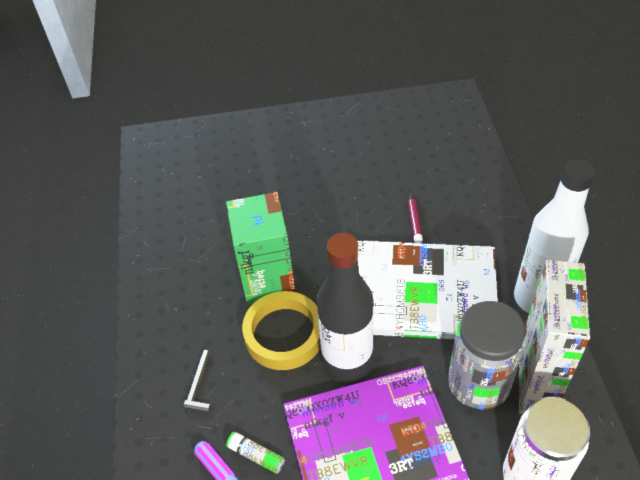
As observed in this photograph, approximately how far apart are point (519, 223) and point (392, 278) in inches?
7.96

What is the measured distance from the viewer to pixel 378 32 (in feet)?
7.536

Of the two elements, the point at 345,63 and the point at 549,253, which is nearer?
the point at 549,253

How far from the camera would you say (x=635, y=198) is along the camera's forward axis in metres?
1.841

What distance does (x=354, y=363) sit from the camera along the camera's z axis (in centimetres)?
83.9

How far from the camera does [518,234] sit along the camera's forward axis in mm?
1002

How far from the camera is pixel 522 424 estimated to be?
71.7 centimetres

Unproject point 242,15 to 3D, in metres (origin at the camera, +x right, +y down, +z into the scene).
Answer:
(-0.248, -0.717, 2.386)

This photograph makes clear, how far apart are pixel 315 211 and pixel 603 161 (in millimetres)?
1156

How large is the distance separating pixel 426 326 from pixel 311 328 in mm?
142

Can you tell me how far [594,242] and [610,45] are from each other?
757 mm

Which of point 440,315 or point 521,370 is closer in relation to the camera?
point 521,370

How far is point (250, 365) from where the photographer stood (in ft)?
2.955

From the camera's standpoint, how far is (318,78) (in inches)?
85.75

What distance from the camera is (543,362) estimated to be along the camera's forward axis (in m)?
0.749

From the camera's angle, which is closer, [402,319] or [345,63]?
[402,319]

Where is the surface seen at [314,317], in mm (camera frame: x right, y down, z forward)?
(-7, 94, 910)
